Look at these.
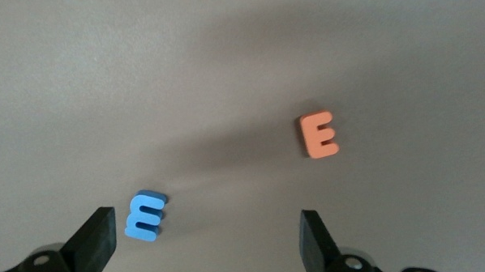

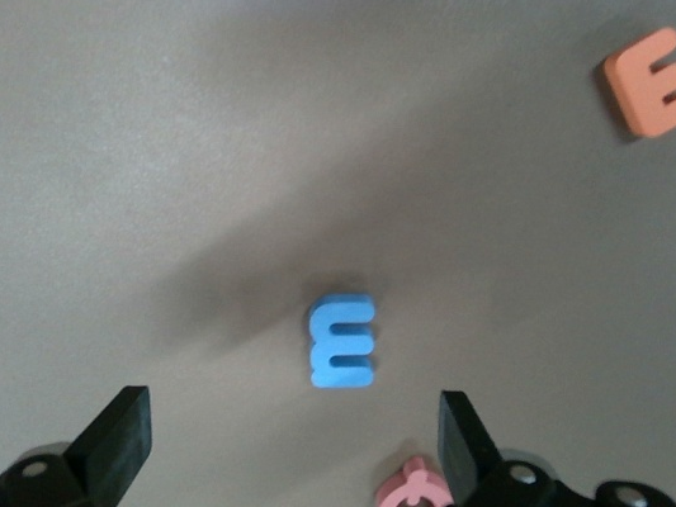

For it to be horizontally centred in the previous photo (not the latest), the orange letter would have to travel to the left.
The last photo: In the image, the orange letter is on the right.
